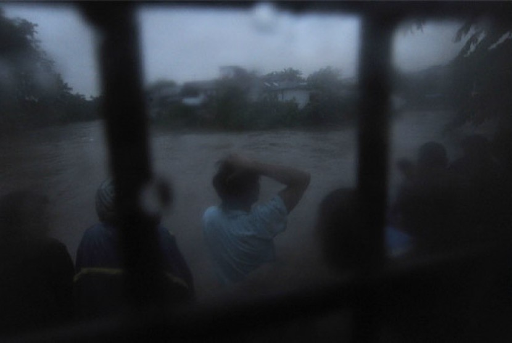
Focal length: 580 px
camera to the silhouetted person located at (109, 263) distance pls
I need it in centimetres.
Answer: Around 267 centimetres.
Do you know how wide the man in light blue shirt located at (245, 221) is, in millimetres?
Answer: Around 368 millimetres.
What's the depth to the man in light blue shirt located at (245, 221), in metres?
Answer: Around 2.86 metres.
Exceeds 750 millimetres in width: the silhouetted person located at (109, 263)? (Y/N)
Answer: N.
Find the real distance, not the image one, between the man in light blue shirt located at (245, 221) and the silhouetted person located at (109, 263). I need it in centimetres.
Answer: Around 67 centimetres.
